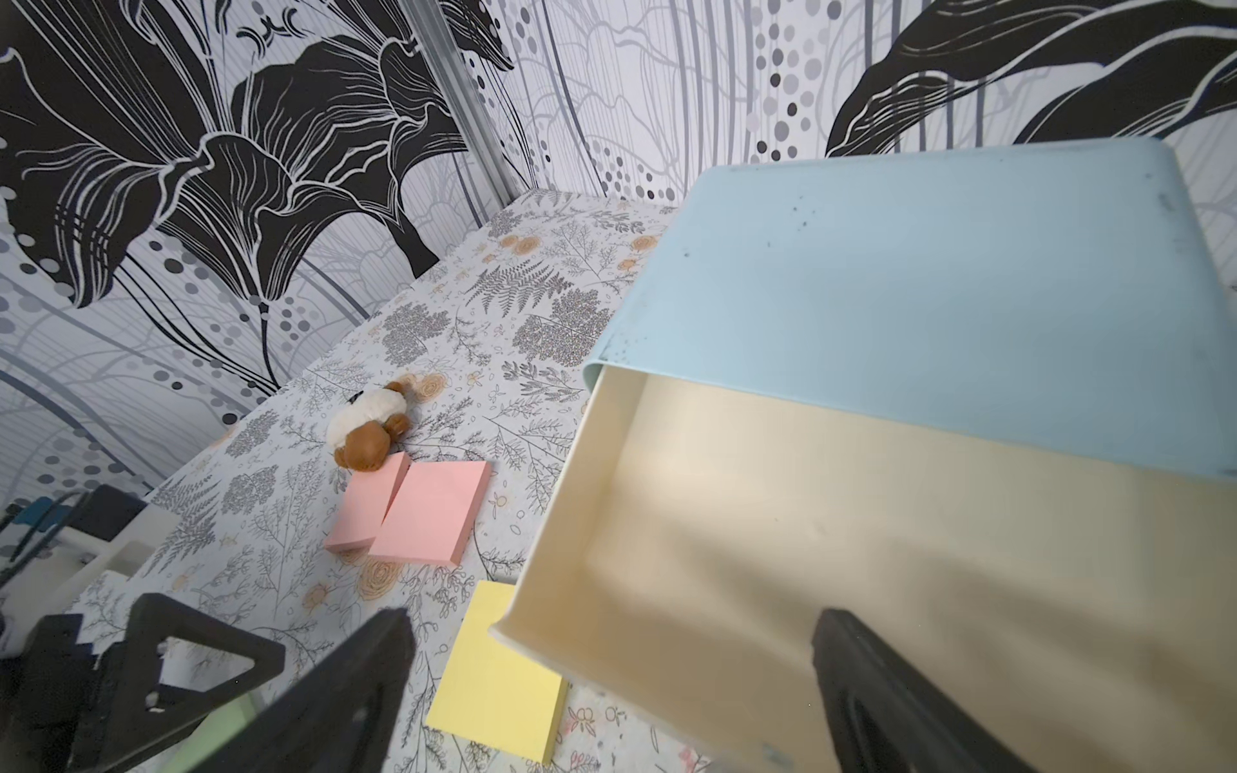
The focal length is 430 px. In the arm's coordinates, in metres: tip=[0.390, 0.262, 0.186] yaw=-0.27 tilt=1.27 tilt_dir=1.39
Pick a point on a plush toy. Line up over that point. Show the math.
Plush toy: at (371, 422)
Where the gripper would land: (621, 641)
Gap right in the picture ≈ -0.269 m
Gap up in the picture ≈ 0.227 m
Picture right, in the arm's axes = (cos(yaw), sin(yaw)) = (cos(-0.27), sin(-0.27)) = (0.964, -0.267)
Picture up, in the arm's axes = (-sin(yaw), cos(yaw)) = (0.267, 0.964)
Move = gap right × picture right + gap up × picture up = -0.269 × (0.964, -0.267) + 0.227 × (0.267, 0.964) = (-0.199, 0.291) m
Target = tip + move = (0.390, 0.262) + (-0.199, 0.291) = (0.191, 0.553) m
Length of the move = √((-0.199)² + 0.291²) = 0.353 m
Lined up before the move (within 0.02 m)? 0.353 ≥ 0.02, so no
